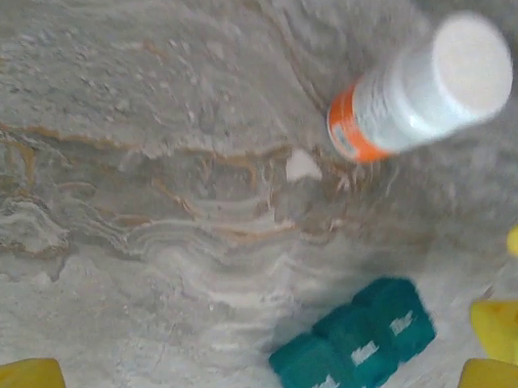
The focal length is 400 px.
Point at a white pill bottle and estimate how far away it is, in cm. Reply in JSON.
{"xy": [446, 82], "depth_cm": 15.0}
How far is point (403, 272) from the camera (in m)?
0.24
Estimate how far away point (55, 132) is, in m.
0.18
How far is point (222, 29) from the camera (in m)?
0.21
